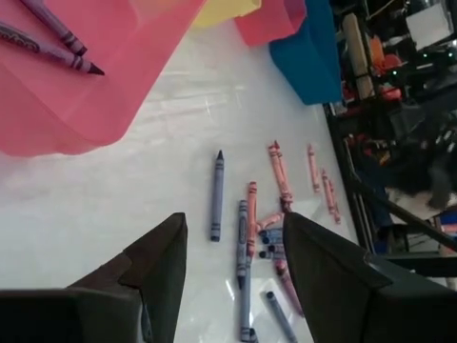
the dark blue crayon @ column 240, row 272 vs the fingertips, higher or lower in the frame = lower
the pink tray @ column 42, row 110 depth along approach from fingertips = 14 millimetres
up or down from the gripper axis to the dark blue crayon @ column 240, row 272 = down
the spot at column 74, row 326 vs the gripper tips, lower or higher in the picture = lower
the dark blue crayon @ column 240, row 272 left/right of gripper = right
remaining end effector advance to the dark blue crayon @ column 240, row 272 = 162 millimetres
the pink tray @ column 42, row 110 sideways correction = left: 69 millimetres
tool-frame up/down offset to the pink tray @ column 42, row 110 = up: 40 millimetres
